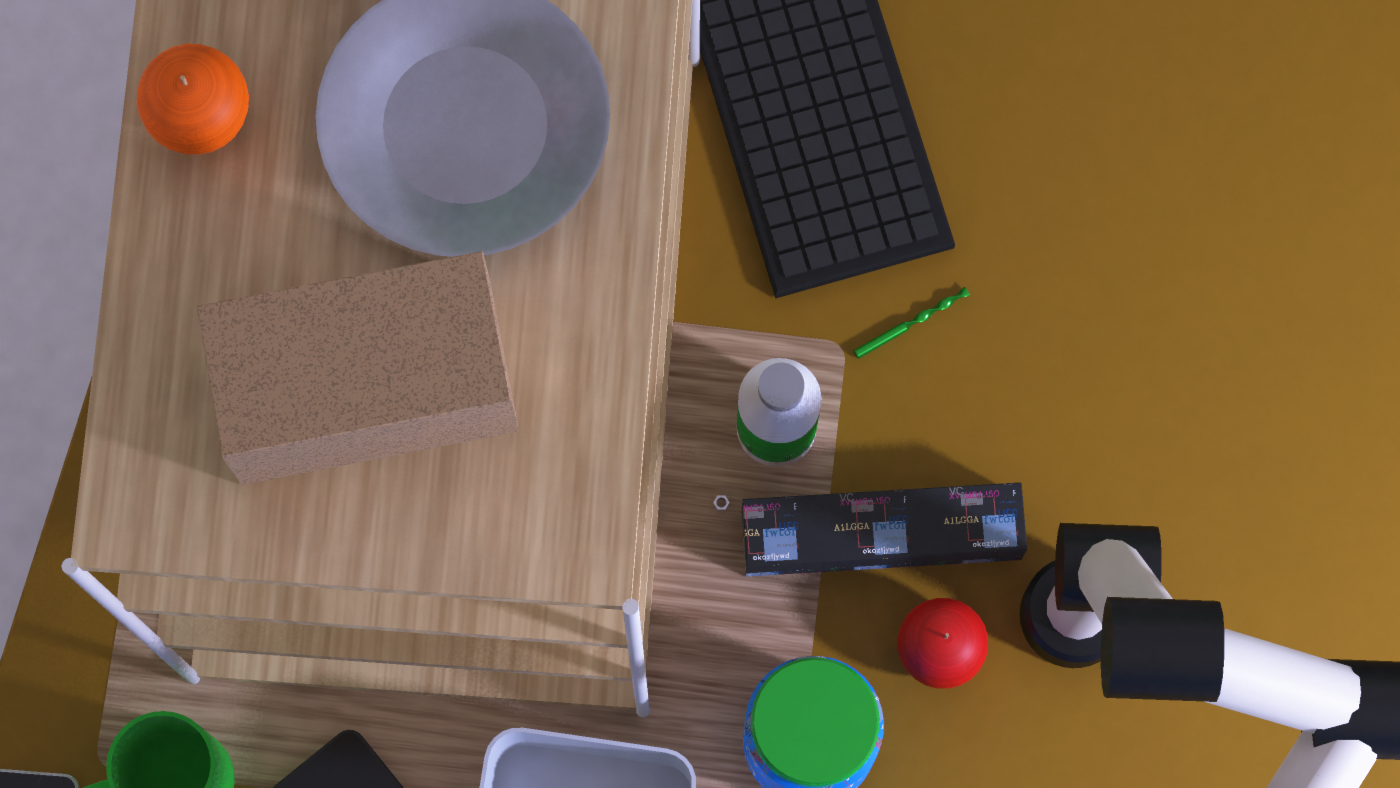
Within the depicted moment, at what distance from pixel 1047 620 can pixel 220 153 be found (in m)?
0.682

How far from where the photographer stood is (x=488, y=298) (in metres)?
1.736

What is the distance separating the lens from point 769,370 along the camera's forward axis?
2134mm

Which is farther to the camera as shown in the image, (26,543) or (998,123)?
(26,543)

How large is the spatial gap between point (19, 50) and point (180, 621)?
1.129 m

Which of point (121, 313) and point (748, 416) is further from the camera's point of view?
point (748, 416)

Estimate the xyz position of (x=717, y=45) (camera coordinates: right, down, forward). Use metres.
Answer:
(0.012, -0.245, 2.304)

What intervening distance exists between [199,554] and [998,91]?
0.778m

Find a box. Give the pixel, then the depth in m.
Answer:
[357, 368], 1.727 m

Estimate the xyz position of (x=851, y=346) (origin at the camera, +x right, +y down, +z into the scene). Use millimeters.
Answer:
(105, -33, 2274)

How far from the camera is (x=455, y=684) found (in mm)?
2208

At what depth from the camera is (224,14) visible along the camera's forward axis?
1.851 meters

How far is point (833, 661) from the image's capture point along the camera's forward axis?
83.19 inches

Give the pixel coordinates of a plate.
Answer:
[462,121]

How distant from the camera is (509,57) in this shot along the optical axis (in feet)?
6.041

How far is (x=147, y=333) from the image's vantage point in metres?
1.810

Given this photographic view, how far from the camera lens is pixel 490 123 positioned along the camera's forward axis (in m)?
1.833

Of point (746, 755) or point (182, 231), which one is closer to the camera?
point (182, 231)

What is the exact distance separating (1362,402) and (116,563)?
917 millimetres
